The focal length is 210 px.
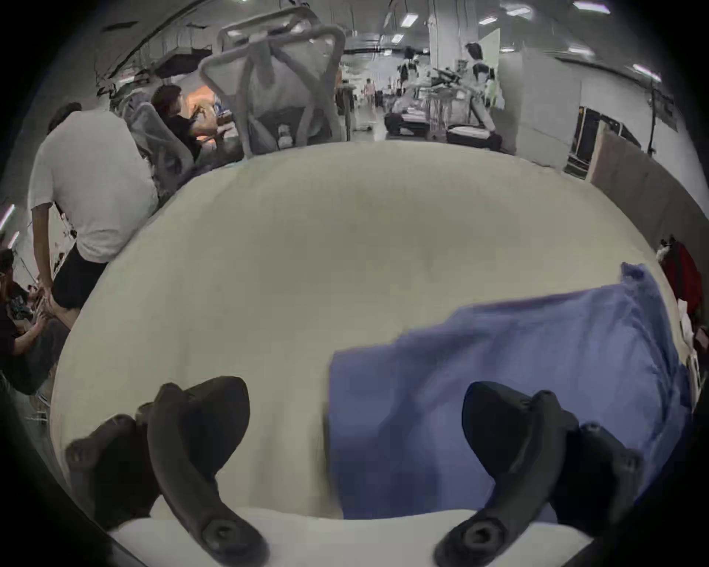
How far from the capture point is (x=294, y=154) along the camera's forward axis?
1.908ft

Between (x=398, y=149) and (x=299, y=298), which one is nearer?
(x=299, y=298)

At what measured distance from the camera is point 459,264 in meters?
0.214

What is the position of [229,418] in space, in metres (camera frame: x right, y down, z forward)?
(-0.051, 0.055, 0.064)

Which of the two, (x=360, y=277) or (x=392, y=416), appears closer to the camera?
(x=392, y=416)

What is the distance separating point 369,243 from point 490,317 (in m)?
0.156

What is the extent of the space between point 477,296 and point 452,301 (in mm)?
29

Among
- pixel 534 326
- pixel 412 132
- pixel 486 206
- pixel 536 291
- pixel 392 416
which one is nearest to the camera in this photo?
pixel 392 416

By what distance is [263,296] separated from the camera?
0.677 ft

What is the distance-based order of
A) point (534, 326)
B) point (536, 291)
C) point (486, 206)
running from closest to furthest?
point (534, 326) < point (536, 291) < point (486, 206)

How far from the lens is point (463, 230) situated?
254mm

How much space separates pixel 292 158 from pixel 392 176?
35.5 cm

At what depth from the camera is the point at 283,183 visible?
0.411 metres

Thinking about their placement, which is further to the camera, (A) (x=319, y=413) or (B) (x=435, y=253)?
(B) (x=435, y=253)

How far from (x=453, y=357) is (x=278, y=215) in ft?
1.027

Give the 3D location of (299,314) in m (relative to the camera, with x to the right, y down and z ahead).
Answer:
(-0.052, 0.028, 0.189)

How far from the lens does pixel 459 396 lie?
12.3 cm

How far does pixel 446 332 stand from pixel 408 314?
39 mm

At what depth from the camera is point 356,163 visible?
0.453m

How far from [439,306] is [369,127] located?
424.7 centimetres

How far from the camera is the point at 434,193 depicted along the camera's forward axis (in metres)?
0.325

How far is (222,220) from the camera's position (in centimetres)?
33.6

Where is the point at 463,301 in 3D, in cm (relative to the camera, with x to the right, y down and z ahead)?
(10.3, 1.6, 18.3)
